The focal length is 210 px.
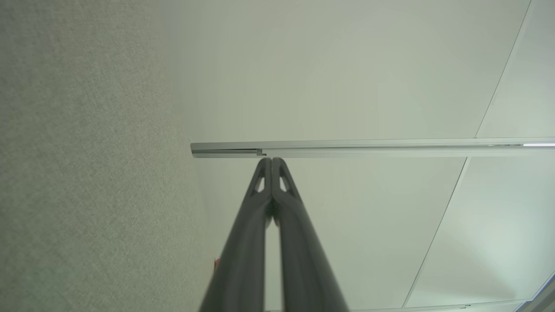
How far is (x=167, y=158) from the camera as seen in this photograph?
12.44 inches

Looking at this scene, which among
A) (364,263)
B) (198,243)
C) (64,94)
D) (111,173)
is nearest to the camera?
(64,94)

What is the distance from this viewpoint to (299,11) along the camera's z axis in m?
0.566

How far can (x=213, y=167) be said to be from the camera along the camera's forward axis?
2.598 ft

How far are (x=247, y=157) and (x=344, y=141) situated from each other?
1.132 feet

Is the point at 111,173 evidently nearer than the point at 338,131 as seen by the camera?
Yes

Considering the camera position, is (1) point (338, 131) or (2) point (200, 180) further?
(2) point (200, 180)

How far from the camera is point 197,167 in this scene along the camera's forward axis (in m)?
0.790

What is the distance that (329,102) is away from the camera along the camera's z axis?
676mm

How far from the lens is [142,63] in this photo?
26.4 cm

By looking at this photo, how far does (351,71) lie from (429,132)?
354 mm

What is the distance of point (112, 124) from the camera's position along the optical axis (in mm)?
210

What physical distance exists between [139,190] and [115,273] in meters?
0.086

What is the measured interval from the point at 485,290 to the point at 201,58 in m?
1.720

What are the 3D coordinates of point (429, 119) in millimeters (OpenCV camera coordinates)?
(508, -98, 698)

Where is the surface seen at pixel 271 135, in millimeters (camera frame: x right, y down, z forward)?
(-19, -47, 730)

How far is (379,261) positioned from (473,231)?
0.414 meters

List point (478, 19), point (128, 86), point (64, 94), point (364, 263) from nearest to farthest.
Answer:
point (64, 94)
point (128, 86)
point (478, 19)
point (364, 263)

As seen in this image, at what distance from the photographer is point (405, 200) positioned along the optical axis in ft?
2.765

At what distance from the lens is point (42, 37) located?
5.64 inches

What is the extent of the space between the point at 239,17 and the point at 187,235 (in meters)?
0.550

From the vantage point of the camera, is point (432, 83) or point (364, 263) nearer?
point (432, 83)

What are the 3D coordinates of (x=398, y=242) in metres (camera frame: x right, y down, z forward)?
(0.551, 0.425, 0.950)
